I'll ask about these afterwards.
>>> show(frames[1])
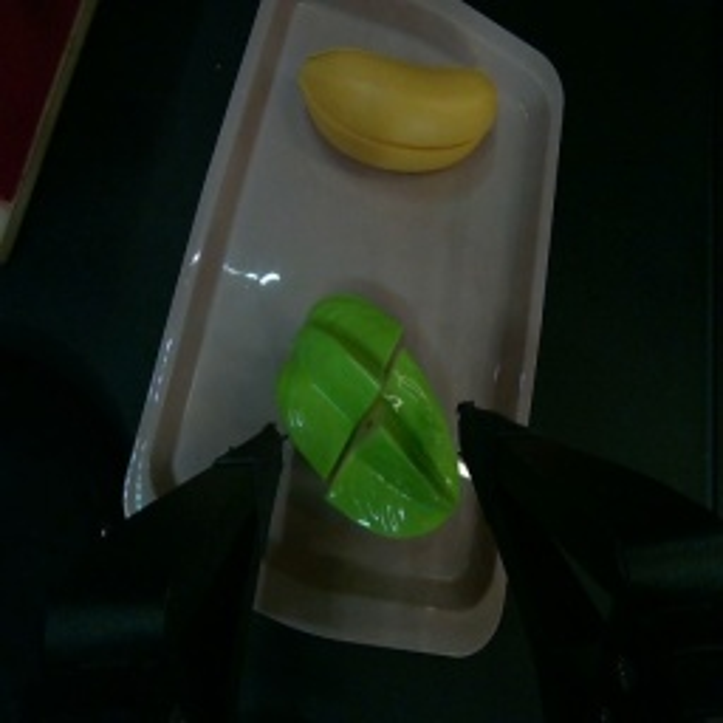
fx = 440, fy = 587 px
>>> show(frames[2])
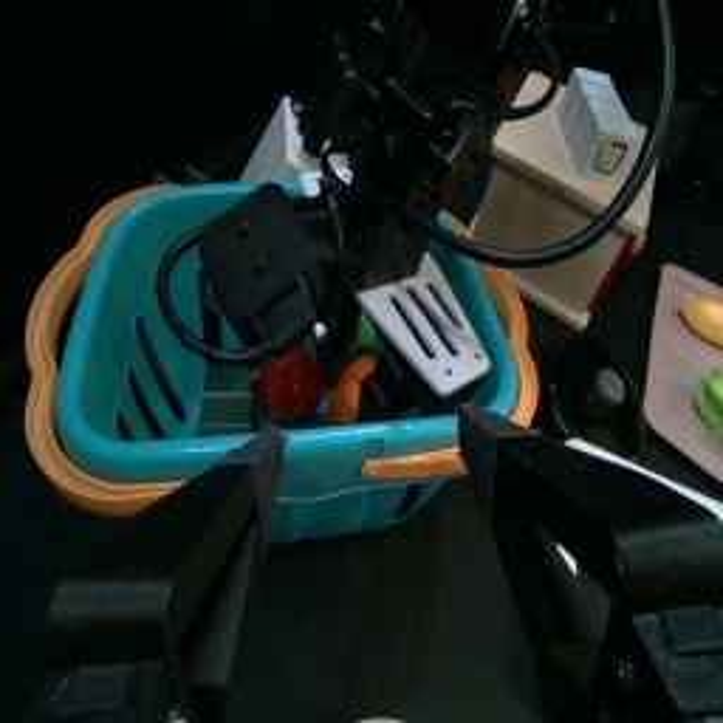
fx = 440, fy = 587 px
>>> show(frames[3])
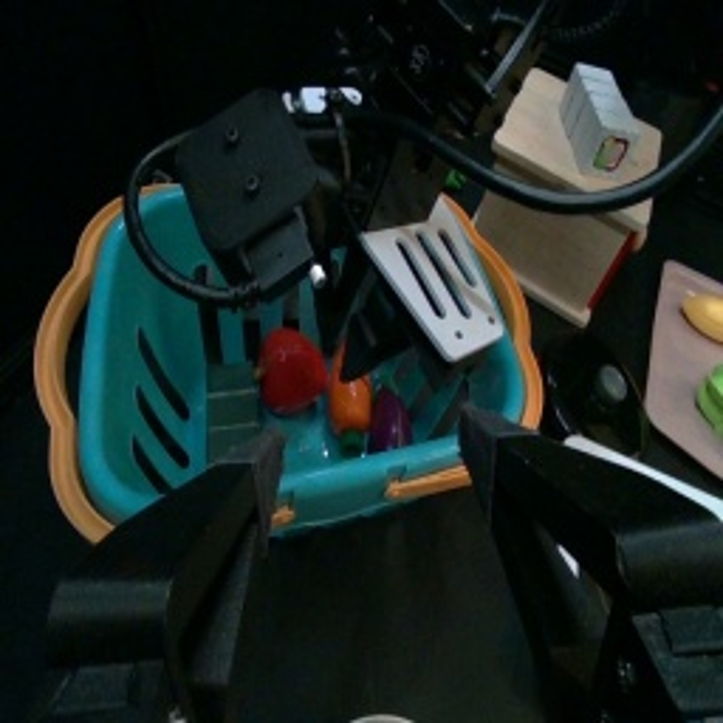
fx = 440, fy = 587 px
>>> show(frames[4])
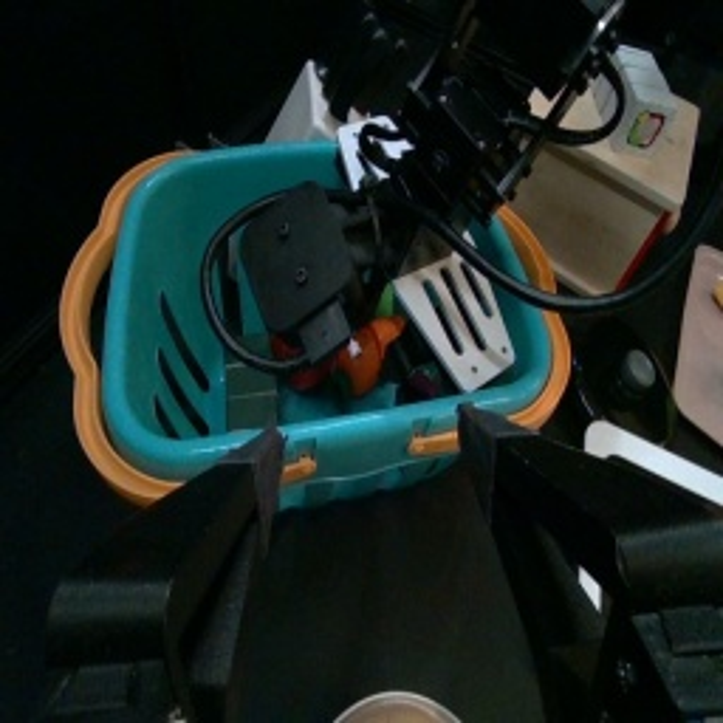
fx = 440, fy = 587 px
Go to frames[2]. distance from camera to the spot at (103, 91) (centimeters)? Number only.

34.5

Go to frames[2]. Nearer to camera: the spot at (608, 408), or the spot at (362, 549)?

spot at (362, 549)

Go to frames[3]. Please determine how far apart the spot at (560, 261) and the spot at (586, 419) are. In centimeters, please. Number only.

13.1

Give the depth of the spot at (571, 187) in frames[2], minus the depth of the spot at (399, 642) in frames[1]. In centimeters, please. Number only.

22.8

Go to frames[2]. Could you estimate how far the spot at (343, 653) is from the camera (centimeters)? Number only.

29.1

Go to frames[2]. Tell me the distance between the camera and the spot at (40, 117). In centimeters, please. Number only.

31.1

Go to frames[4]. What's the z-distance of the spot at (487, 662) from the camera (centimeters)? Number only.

29.0

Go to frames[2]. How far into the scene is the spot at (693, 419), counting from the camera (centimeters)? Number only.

42.6

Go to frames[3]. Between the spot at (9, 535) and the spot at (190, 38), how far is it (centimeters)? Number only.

33.6

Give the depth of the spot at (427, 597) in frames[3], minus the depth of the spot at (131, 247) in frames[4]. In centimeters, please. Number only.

6.5

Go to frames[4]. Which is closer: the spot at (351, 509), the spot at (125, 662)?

spot at (125, 662)

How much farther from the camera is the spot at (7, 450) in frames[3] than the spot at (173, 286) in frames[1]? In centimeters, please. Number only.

13.9

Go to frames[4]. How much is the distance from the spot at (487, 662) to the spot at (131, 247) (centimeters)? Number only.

29.3

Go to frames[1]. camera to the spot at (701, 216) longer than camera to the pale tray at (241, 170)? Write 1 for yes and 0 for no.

1

